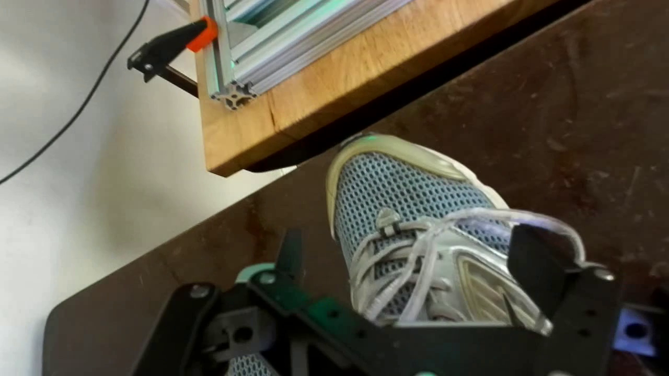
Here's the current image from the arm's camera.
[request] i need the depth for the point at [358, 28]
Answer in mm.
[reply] 354 millimetres
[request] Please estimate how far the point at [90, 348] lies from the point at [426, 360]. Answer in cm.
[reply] 49 centimetres
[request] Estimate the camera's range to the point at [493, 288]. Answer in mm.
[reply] 185 millimetres
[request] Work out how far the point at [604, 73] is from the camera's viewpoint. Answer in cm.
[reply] 23 centimetres
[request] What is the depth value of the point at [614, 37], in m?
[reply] 0.24 metres
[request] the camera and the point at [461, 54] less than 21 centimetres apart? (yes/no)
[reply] no
